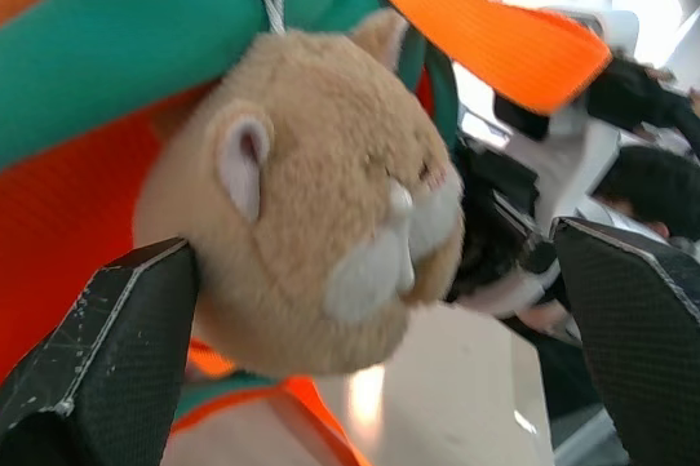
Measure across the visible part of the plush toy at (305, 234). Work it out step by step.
True size ≈ 6.7 cm
Edges: (242, 57), (354, 372)
Size in pixels = √((354 - 242)² + (372 - 57)²) = 334 px
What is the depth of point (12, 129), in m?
0.080
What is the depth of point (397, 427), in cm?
38.6
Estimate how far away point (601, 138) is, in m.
0.166
